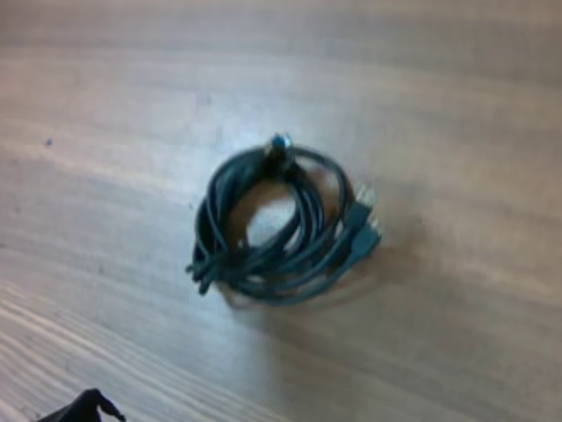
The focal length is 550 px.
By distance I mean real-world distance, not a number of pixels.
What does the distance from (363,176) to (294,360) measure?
145 millimetres

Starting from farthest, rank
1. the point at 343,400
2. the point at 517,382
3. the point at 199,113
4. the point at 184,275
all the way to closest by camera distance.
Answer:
1. the point at 199,113
2. the point at 184,275
3. the point at 343,400
4. the point at 517,382

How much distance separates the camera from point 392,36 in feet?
1.472

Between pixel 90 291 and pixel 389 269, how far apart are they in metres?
0.268

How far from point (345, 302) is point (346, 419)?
7.9cm

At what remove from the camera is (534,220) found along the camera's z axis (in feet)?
1.120

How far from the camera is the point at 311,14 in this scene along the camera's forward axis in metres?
0.500

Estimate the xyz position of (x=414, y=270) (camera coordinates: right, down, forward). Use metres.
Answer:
(0.093, 0.041, 0.369)

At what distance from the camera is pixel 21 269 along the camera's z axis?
21.65 inches

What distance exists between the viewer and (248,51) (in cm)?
51.8

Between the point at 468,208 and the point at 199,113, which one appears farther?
the point at 199,113

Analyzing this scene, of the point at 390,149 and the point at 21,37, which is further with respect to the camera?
the point at 21,37

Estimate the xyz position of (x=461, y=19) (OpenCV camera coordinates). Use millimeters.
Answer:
(144, -153, 424)

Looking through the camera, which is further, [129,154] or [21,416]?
[129,154]

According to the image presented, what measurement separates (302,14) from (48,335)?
14.14 inches

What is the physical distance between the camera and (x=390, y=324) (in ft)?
1.192

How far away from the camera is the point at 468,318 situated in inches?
13.38

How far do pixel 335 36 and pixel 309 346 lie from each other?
10.42 inches

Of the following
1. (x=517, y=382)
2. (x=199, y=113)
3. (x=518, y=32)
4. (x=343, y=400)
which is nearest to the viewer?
(x=517, y=382)

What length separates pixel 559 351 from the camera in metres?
0.307

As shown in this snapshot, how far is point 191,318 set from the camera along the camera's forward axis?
441 millimetres

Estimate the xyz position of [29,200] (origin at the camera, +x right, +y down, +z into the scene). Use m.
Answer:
(-0.240, -0.010, 0.581)

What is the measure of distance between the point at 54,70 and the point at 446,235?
18.78 inches
